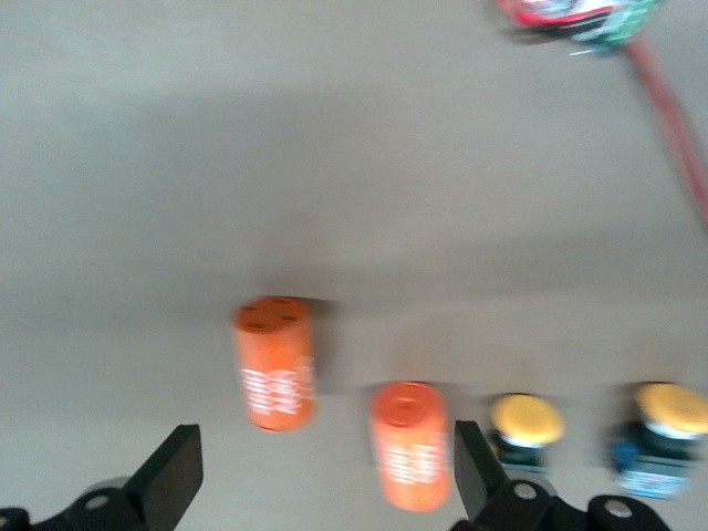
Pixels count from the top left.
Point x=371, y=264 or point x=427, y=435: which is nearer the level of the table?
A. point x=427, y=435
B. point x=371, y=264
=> B.
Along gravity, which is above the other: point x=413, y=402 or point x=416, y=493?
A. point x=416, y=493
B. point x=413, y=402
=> A.
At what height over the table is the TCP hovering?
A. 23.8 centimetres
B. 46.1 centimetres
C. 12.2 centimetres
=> C.
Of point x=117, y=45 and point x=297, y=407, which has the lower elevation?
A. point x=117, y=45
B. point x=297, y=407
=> A.
